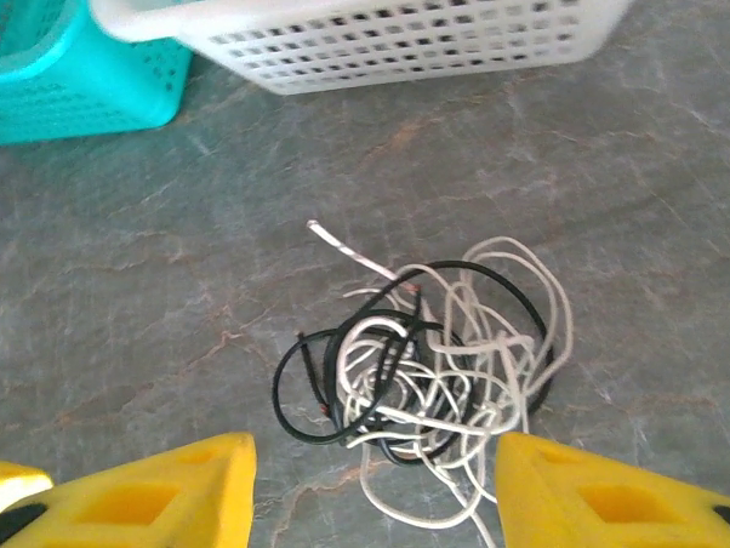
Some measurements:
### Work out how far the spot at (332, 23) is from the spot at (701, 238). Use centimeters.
18.6cm

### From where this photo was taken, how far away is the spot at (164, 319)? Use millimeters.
290mm

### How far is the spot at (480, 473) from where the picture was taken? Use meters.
0.207m

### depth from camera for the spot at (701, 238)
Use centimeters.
20.3cm

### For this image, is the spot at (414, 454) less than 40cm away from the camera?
yep

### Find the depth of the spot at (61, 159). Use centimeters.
36.4cm

